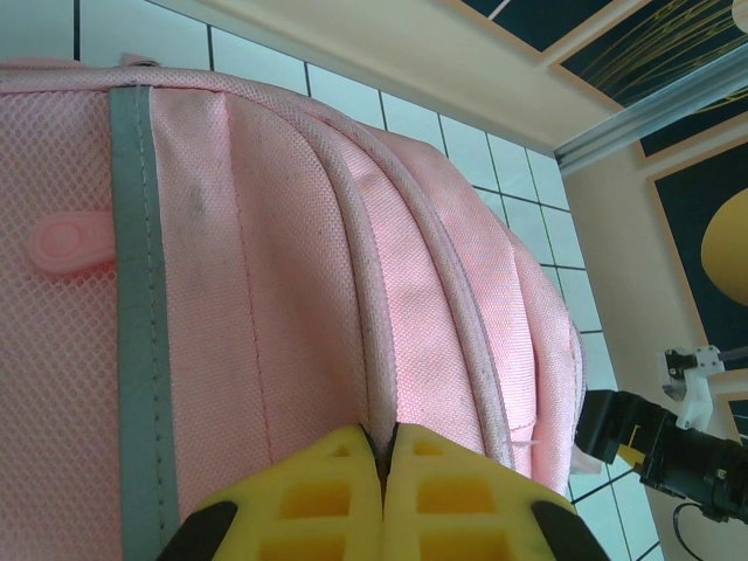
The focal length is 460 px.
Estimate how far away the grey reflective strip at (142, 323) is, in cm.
11.5
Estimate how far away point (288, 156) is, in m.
0.122
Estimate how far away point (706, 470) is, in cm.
36.2
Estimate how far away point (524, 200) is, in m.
0.676
